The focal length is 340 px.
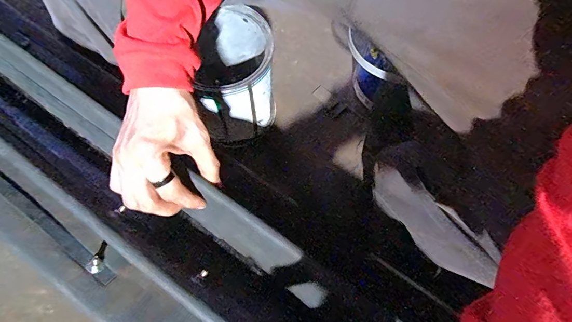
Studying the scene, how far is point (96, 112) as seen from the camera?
353 mm

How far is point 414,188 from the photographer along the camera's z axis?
0.454m

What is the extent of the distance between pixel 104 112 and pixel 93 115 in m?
0.013

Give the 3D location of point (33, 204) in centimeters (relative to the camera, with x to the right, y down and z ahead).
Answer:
(-27.0, 4.6, 36.7)

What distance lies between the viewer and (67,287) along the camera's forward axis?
0.327 metres

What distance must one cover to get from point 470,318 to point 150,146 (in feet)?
0.810

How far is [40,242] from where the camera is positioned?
1.134 feet

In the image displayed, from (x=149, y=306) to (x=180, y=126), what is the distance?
0.603 feet

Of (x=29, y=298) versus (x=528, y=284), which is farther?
(x=29, y=298)

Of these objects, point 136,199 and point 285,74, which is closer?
point 136,199

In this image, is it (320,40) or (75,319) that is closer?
(75,319)

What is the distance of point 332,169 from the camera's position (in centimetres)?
67.5

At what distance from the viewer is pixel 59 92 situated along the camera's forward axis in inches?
13.80

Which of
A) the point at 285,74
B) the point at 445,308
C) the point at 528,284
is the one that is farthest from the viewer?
the point at 285,74

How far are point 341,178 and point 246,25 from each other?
1.079ft

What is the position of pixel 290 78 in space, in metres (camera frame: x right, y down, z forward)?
(0.009, -0.172, 0.718)

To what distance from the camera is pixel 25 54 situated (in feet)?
1.176

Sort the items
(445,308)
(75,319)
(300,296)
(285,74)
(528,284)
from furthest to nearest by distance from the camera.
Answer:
(285,74)
(75,319)
(445,308)
(300,296)
(528,284)

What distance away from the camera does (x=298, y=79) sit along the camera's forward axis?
2.348 feet

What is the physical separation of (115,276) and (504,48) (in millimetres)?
420

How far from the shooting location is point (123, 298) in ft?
1.101

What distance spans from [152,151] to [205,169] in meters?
0.056

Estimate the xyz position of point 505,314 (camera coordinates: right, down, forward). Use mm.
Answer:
(111, 78, 173)
